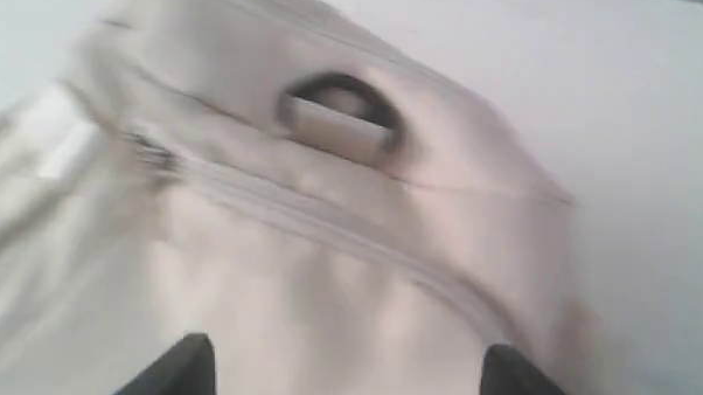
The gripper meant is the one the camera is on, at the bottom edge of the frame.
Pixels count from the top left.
The gripper needs to line up with the bag at pixel (158,224); what side-to-side move does that take? left by 9.8 centimeters
What distance along the pointing axis separates the jaws from the bag at pixel (158,224)? 18.3 centimeters
